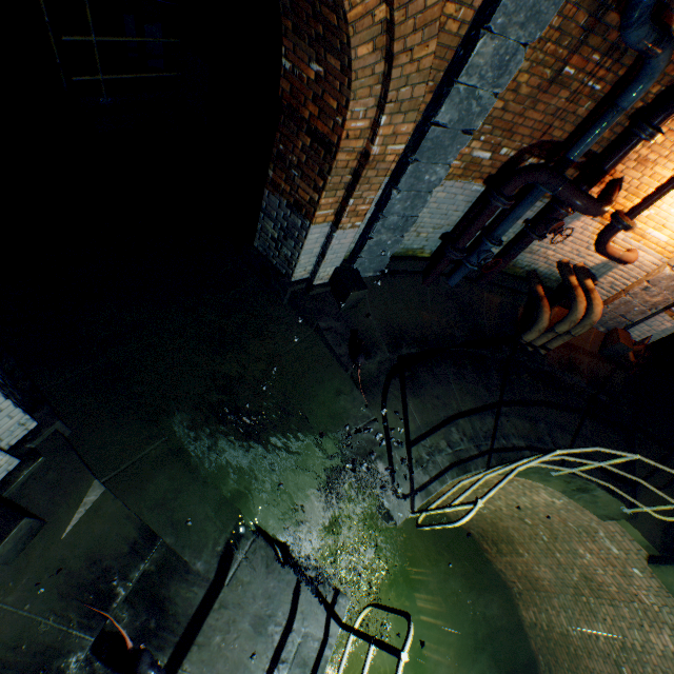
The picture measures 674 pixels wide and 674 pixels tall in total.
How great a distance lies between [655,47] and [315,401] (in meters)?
5.11

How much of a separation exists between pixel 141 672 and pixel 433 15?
5.43m

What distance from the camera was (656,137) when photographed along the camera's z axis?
4.00 meters

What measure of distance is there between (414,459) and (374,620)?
1243 cm

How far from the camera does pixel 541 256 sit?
6.20m

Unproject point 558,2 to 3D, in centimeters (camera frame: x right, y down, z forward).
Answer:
(184, -278, 280)

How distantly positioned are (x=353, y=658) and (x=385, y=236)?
15.1m

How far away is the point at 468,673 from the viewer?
33.8 ft

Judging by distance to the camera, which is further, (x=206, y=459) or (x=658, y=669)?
(x=658, y=669)

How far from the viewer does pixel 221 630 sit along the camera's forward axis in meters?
3.10

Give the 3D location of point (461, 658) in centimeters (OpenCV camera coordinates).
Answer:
(396, 1020, 1069)

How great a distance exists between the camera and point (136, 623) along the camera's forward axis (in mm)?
2932

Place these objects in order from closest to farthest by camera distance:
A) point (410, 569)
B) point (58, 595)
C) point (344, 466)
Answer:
point (58, 595) → point (344, 466) → point (410, 569)

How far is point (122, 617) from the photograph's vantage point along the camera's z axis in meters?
2.92

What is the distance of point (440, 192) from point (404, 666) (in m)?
15.9

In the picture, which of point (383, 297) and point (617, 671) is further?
point (617, 671)

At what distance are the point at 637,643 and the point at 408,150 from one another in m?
9.97

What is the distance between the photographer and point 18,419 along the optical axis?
2.83 m

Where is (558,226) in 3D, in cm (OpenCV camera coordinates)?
(336, -167, 511)

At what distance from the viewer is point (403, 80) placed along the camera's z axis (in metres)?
2.85

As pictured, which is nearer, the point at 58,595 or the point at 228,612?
the point at 58,595

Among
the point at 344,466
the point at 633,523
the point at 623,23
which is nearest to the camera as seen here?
the point at 623,23

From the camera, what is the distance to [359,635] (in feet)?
10.0
